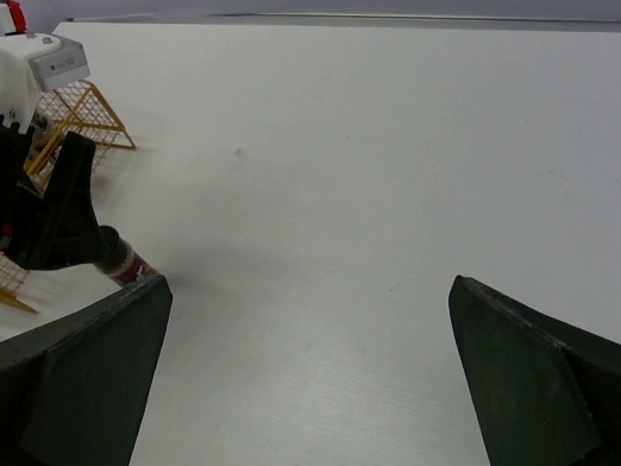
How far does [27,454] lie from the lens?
0.257 ft

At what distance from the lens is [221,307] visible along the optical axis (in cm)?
49.7

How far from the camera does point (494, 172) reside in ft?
1.705

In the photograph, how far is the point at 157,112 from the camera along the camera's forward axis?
0.680 meters

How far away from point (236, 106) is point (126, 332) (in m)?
0.577

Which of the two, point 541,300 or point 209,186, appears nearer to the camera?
point 541,300

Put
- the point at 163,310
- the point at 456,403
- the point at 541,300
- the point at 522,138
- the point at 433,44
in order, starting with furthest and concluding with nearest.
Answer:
the point at 433,44, the point at 522,138, the point at 541,300, the point at 456,403, the point at 163,310

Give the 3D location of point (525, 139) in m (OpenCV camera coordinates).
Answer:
(0.246, -0.107, 0.534)

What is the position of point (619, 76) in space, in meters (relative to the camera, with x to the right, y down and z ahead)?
(0.371, -0.188, 0.556)

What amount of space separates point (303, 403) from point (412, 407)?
3.81 inches

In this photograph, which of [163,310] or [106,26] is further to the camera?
[106,26]

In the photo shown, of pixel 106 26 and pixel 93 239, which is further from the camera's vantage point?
pixel 106 26

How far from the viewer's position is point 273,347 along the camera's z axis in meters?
0.464

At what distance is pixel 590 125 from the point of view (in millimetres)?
528

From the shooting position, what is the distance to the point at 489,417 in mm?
117

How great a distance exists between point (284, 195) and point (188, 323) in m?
0.183

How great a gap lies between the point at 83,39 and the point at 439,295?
0.763 meters

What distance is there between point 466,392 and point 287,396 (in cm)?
16.1

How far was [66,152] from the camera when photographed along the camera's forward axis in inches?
12.93

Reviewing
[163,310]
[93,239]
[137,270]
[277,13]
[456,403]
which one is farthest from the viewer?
[277,13]

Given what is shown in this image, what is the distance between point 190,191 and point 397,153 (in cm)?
26.0

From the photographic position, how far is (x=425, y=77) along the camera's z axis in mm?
615

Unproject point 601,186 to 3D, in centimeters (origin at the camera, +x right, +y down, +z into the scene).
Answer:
(30.4, -4.9, 48.7)
